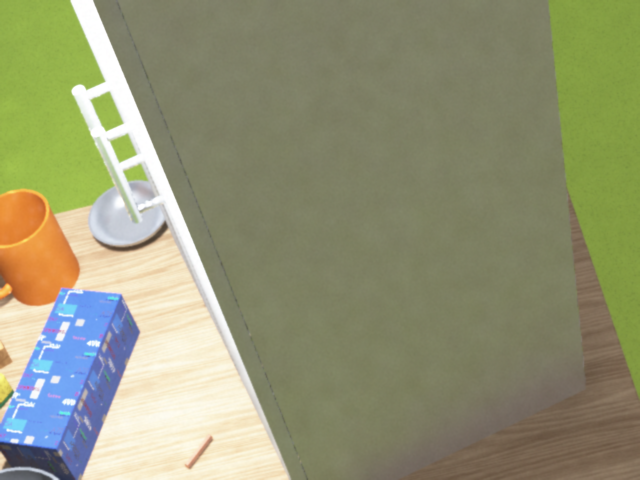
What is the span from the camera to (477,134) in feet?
3.668

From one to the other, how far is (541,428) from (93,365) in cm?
46.7

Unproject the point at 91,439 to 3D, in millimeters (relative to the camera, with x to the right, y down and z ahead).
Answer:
(-241, 210, 1503)

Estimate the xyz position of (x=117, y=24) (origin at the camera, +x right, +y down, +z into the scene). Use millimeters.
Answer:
(-131, -139, 922)

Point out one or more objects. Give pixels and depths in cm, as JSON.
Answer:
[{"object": "box", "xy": [69, 383], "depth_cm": 147.9}]

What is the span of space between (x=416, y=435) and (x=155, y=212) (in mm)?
493

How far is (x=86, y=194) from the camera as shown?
2.638 meters

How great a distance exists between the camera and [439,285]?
1.229 m

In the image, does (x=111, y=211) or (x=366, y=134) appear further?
(x=111, y=211)

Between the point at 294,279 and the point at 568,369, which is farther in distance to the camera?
the point at 568,369

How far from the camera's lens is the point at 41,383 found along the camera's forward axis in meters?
1.487

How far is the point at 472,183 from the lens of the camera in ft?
3.790

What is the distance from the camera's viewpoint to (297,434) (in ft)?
4.249

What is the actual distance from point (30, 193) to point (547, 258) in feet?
2.114

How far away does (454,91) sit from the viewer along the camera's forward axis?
107.5cm

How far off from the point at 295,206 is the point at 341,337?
176 mm

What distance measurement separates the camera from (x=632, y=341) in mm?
2199
